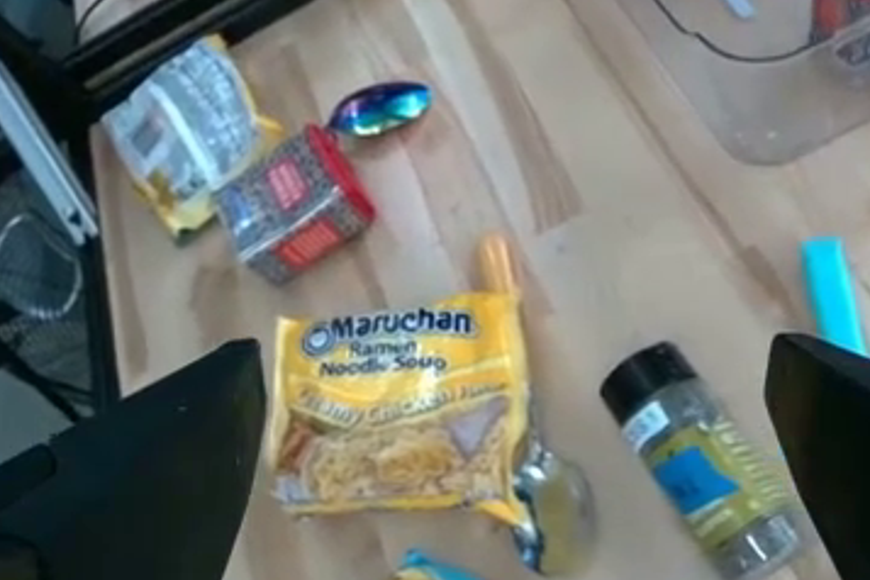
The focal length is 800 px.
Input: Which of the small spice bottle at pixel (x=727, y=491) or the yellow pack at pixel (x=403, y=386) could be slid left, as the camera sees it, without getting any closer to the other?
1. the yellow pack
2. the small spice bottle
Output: 1
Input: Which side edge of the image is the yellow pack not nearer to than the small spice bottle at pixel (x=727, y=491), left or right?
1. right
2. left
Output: 1
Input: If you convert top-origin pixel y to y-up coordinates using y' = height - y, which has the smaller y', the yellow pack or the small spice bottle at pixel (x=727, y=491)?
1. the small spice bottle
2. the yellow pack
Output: 1
